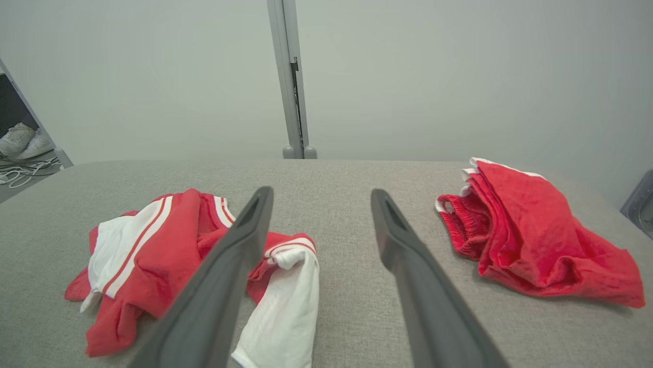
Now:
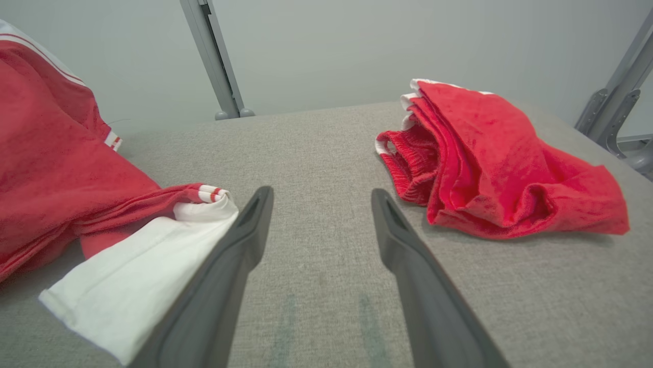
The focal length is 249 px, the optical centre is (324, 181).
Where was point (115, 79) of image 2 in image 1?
[211, 111]
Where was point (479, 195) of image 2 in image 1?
[520, 259]
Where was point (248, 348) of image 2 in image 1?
[342, 341]
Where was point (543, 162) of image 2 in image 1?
[575, 240]
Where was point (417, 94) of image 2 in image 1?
[475, 170]
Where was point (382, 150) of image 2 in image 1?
[441, 208]
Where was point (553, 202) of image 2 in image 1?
[579, 273]
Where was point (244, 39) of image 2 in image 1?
[320, 92]
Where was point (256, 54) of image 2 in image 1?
[328, 104]
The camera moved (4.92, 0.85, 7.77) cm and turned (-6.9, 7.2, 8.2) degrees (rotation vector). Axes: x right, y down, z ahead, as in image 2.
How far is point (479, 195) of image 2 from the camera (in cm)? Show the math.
In image 1: (520, 259)
Lens distortion: small
With the camera's turn undone = (520, 259) rotated by (6.9, -7.2, -8.2) degrees = (476, 199)
Shift in y = 199 − 195 = 4 px, too small to triangulate
Depth by eye ≈ 15.2 cm
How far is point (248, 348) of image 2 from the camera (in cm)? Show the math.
In image 1: (342, 341)
Lens distortion: small
With the camera's turn undone = (342, 341) rotated by (6.9, -7.2, -8.2) degrees = (330, 299)
Shift in x = 330 − 248 = 82 px
Pixels from centre = 330 − 324 = 6 px
Depth = (focal length × move right − pixels from centre × move ahead) / shift = (249 × 4.92 − 6 × 7.77) / 82 = (1225.08 − 46.62) / 82 = 1178.46 / 82 = 14.4 cm
